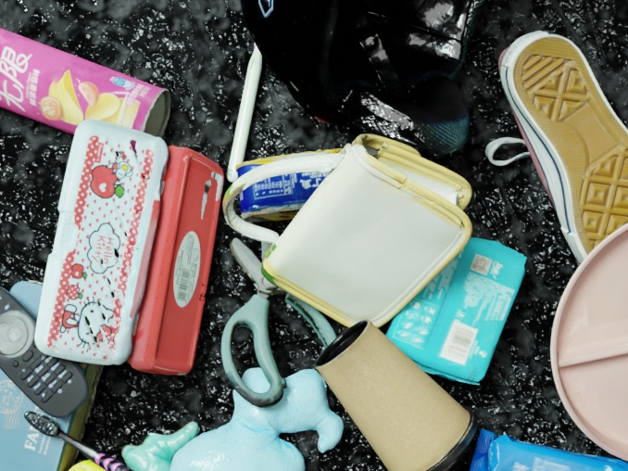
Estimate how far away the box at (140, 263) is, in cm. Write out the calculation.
Edges: (149, 134), (106, 364)
True size ≈ 20.2 cm
Apparent size = √((149 - 106)² + (364 - 134)²) = 234 px
Focal length ≈ 850 px
Distance from the camera = focal length × true size / apparent size = 850 × 20.2 / 234 = 73.4 cm
